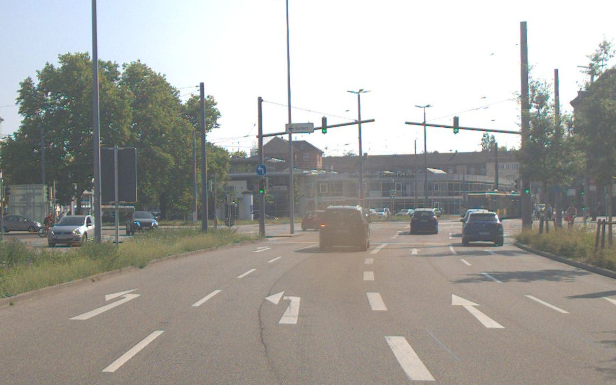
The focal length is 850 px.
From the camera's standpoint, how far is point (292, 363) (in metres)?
8.62

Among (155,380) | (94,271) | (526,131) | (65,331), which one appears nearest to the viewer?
(155,380)

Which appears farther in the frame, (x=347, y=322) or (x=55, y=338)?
(x=347, y=322)

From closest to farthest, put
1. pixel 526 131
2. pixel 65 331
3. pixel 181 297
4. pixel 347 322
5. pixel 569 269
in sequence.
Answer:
1. pixel 65 331
2. pixel 347 322
3. pixel 181 297
4. pixel 569 269
5. pixel 526 131

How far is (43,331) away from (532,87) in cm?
3015

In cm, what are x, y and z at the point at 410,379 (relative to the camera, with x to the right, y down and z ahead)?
(95, 166, 798)

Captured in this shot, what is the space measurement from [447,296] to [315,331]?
17.5 feet

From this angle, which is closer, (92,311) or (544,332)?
(544,332)

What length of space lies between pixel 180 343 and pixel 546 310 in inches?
270

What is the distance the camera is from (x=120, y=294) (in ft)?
51.0

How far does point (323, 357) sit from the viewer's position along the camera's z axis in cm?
907

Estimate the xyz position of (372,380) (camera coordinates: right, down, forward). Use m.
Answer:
(0.60, 1.66, 7.91)

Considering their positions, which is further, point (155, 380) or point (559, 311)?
point (559, 311)

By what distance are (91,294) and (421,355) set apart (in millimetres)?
8035

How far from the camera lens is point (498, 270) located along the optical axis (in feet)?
76.4

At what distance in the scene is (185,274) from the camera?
66.8 feet

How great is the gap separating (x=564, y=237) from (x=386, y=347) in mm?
21604

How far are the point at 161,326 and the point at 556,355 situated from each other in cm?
499

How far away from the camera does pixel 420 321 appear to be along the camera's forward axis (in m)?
12.2

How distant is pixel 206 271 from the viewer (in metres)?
21.2

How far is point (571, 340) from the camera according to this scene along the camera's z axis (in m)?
10.8

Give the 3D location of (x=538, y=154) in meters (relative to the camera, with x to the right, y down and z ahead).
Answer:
(9.57, -1.50, 36.41)

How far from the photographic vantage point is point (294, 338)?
10.4 metres
